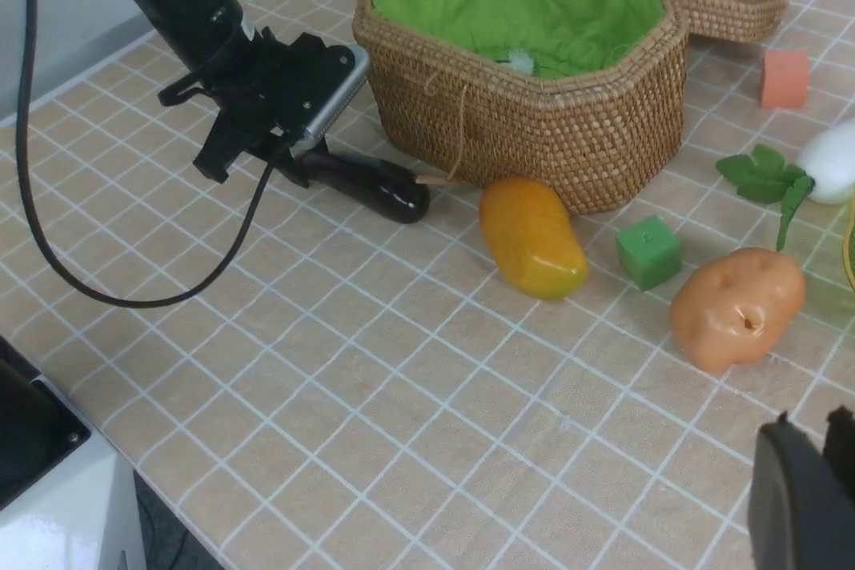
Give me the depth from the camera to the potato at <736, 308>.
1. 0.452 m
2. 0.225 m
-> 1
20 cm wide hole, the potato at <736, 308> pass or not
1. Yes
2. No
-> 1
